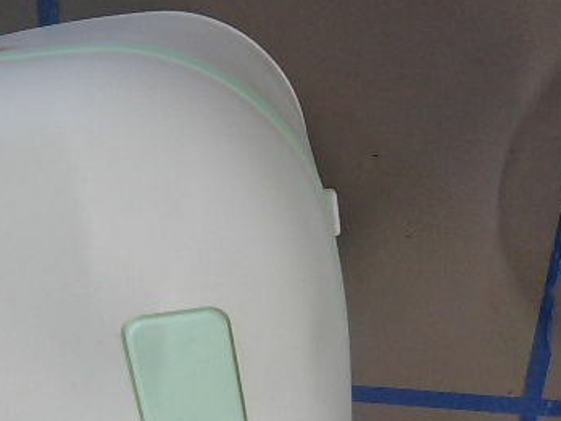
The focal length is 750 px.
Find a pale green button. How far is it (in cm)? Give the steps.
Position in the image: (181, 352)
Edges: (137, 399), (239, 382)
Apparent span = √((239 - 137)² + (399 - 382)²) = 103 px
Real span ≈ 2.5 cm
Distance = focal length × real span / apparent span = 750 × 2.5 / 103 = 18.2 cm
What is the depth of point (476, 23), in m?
0.32
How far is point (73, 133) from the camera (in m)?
0.17
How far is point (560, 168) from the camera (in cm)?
33.7
